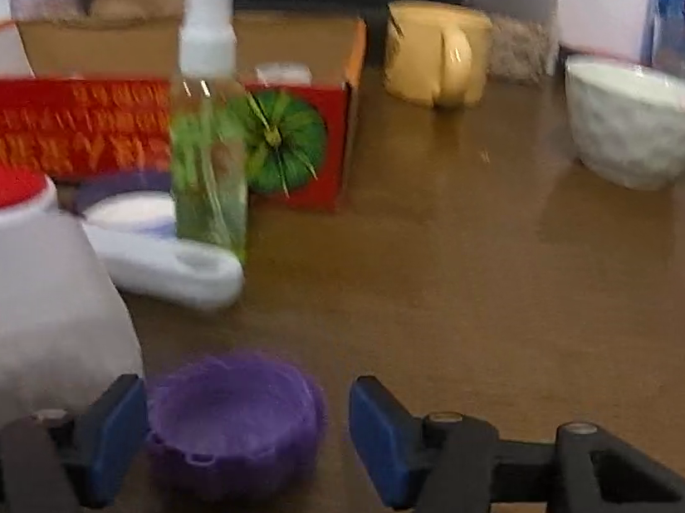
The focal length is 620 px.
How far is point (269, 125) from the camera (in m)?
0.311
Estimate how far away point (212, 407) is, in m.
0.166
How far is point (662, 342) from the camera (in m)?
0.226
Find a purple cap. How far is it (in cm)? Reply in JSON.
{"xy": [241, 421], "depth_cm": 16.5}
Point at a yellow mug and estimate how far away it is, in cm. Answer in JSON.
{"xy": [439, 46], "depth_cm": 48.7}
